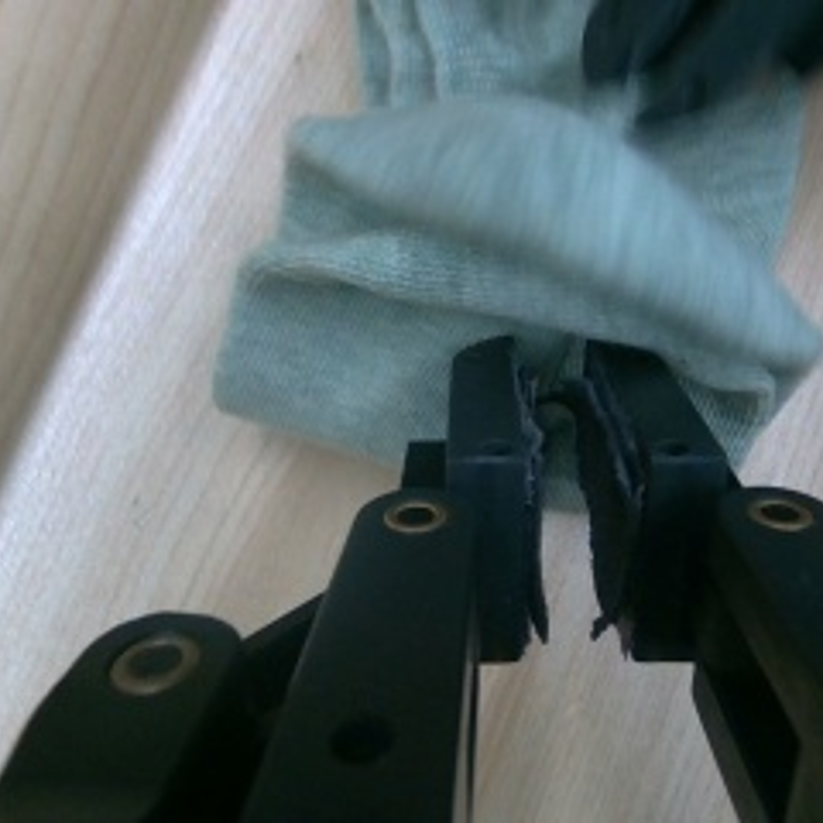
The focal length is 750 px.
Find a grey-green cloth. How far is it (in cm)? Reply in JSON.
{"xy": [495, 214], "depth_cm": 8.7}
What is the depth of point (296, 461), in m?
0.117
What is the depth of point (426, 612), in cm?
6.3
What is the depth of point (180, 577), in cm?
12.0
